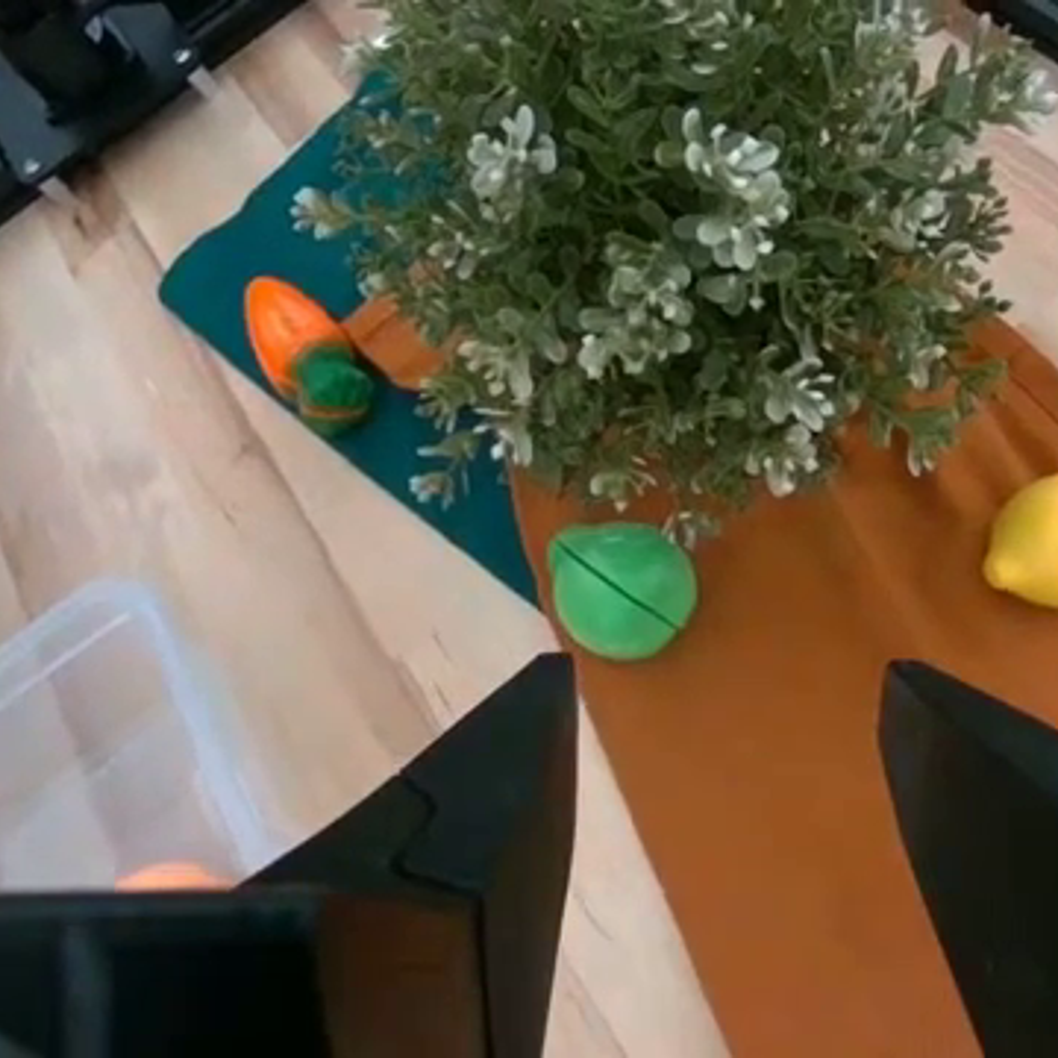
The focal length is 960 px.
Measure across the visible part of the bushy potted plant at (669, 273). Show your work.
Physical size ≈ 17.1 cm
Endpoints: (354, 273), (985, 273)
Size in pixels = 985 - 354 = 631 px
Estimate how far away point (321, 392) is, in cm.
41.8
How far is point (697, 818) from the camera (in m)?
0.33
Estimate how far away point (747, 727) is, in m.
0.34
